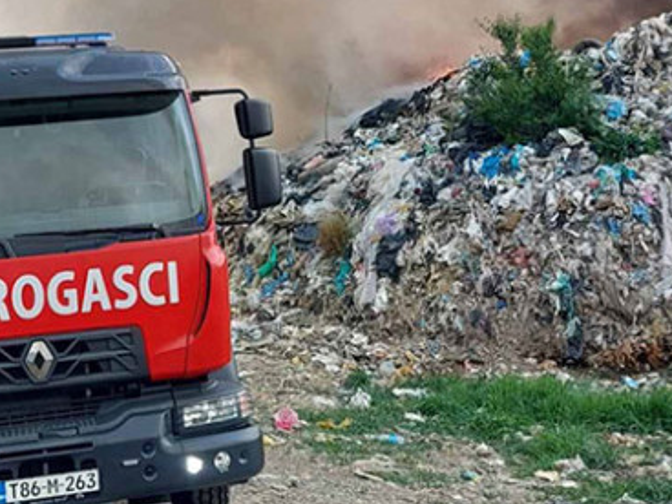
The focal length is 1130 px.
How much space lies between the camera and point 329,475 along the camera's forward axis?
7248 millimetres

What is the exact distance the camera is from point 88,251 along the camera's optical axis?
179 inches

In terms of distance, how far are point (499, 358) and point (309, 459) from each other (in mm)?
3955

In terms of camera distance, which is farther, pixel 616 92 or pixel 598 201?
pixel 616 92

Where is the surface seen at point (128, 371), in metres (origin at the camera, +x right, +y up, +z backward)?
(-0.85, -0.49, -4.65)

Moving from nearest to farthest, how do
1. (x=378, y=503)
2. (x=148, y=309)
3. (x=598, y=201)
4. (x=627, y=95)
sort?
(x=148, y=309) → (x=378, y=503) → (x=598, y=201) → (x=627, y=95)

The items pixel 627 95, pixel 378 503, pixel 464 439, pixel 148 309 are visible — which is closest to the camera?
pixel 148 309

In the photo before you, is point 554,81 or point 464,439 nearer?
point 464,439

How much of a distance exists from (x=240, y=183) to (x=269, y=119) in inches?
526

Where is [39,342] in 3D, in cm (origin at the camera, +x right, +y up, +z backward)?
(-119, -36, -450)

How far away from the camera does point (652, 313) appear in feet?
36.1

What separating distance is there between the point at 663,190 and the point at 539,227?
1300 millimetres

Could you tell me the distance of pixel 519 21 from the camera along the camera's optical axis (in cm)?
1388

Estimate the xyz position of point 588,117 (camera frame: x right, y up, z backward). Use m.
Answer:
(2.81, 1.51, -12.83)

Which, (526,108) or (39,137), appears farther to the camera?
(526,108)

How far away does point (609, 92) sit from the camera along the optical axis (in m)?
14.2

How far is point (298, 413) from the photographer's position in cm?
925

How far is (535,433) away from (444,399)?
46.0 inches

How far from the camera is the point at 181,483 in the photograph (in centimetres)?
467

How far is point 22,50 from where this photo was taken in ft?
18.0

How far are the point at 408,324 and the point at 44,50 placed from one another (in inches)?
280

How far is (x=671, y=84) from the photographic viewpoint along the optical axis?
45.5 feet

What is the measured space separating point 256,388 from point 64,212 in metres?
5.72
